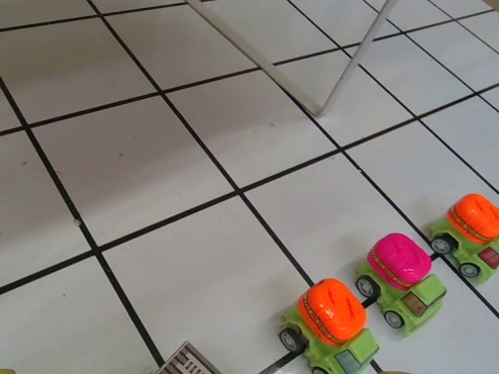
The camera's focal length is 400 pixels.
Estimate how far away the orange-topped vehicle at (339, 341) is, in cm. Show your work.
True size: about 4.2 cm
Edge pixels: (299, 300), (364, 367)
Size in the image = sqrt((364 - 299)^2 + (367 - 300)^2) = 93 px
Distance = focal length * true size / size in the image = 400 * 4.2 / 93 = 18.1 cm
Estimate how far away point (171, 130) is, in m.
0.276
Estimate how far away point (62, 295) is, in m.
0.200
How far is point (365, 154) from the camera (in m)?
0.304
